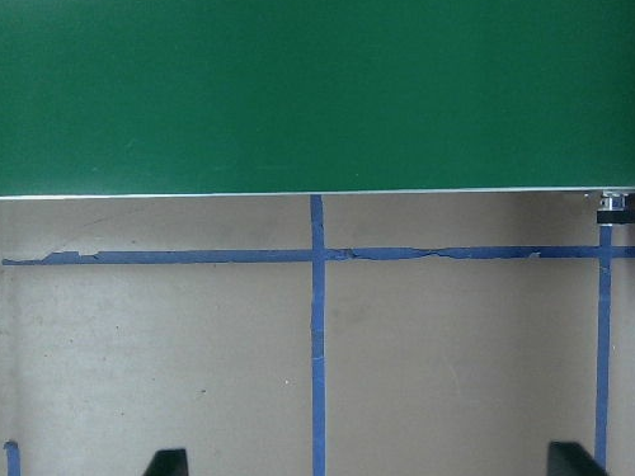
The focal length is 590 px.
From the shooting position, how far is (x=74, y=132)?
394 millimetres

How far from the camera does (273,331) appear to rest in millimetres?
478

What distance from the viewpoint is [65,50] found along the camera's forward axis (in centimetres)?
39.2

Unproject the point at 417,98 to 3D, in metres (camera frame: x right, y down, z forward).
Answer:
(0.068, -0.095, 0.401)

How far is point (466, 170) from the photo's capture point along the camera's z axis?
15.85 inches

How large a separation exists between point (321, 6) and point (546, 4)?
15.3 centimetres

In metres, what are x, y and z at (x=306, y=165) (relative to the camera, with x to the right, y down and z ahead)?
(-0.007, -0.049, 0.399)

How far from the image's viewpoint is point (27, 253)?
46.7 centimetres

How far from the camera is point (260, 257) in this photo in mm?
474

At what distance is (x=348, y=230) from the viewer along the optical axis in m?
0.47

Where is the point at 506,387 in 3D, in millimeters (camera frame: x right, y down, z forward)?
(156, 124, 487)

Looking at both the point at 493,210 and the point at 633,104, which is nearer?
the point at 633,104

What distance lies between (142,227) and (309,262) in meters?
0.14

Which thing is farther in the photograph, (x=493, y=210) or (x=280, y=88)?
(x=493, y=210)

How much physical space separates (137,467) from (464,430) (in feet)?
0.89

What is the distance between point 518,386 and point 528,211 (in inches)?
5.72

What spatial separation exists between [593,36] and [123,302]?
15.67 inches

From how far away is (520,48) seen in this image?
1.320ft

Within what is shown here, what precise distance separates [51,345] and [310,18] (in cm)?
32.1

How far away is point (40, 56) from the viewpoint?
39.2 centimetres

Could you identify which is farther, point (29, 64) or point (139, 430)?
point (139, 430)
